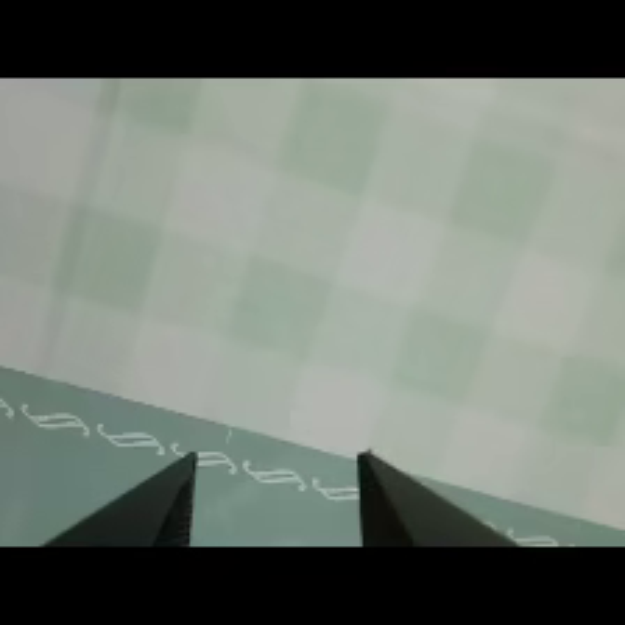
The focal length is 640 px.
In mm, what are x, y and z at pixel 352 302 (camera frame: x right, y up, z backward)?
(38, 21, -295)

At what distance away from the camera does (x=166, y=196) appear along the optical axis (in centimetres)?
27.8

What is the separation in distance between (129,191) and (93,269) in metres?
0.038

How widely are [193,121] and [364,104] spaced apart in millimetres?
73

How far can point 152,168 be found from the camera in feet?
0.901

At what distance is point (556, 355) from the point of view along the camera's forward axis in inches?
12.16

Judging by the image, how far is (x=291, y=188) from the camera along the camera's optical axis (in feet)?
0.922

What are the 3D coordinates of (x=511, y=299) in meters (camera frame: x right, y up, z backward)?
(0.113, 0.022, -0.300)

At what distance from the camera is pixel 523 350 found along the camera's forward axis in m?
0.307

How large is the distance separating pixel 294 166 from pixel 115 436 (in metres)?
0.148

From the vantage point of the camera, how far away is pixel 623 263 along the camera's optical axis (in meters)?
0.303

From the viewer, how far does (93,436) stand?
29.7cm

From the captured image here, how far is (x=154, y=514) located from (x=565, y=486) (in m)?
0.251

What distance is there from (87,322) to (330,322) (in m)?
0.110

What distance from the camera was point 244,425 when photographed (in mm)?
304

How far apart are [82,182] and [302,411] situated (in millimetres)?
143

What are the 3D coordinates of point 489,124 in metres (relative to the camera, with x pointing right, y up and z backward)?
(0.096, 0.099, -0.282)

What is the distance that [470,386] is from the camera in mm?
308
